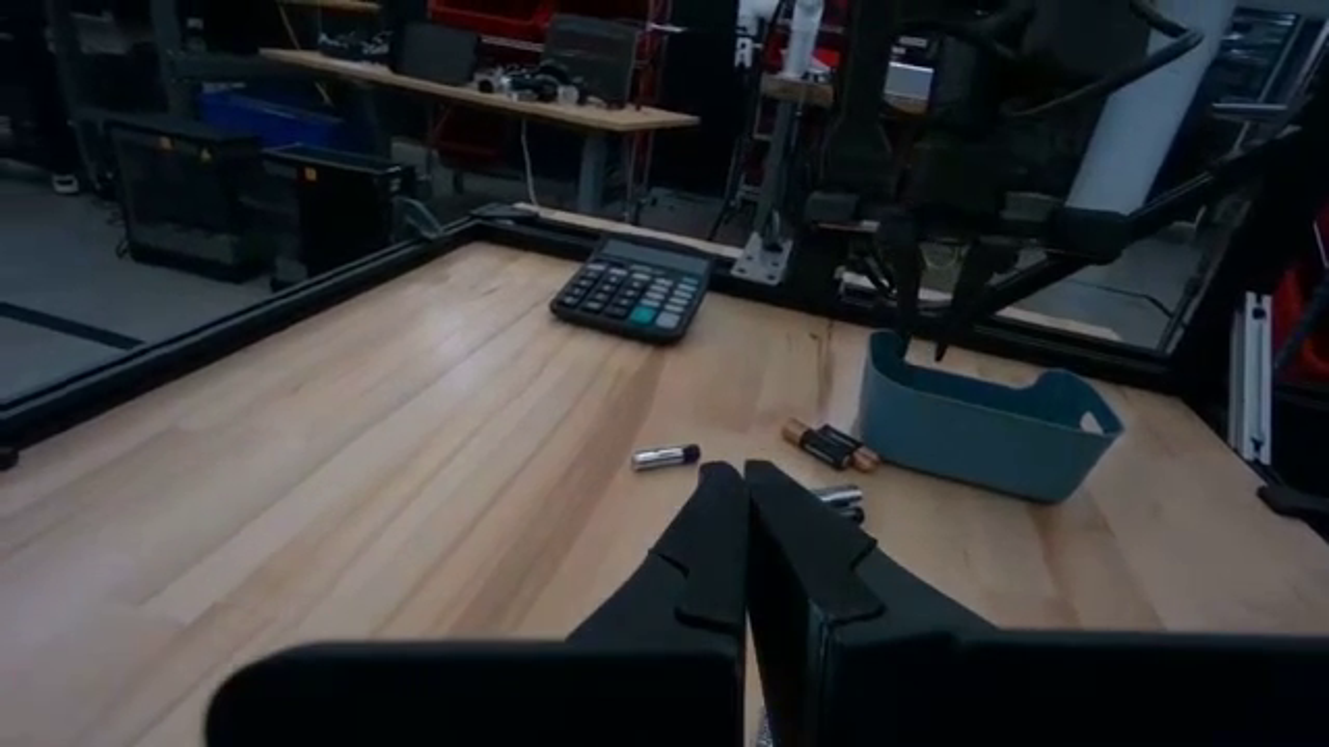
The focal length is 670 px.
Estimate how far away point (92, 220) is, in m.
2.95
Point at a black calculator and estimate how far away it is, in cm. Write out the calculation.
Pixel: (634, 291)
Edges: (575, 275), (698, 305)
Apparent span = √((698 − 575)² + (305 − 275)²) = 127 px
Real span ≈ 11.7 cm
Distance = focal length × real span ÷ apparent span = 670 × 11.7 ÷ 127 = 61.7 cm
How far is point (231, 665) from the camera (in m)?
0.25
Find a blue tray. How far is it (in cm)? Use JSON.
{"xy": [966, 428], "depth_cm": 41.1}
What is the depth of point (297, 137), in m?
2.98
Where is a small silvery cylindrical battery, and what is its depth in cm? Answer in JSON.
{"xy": [671, 455], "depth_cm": 40.2}
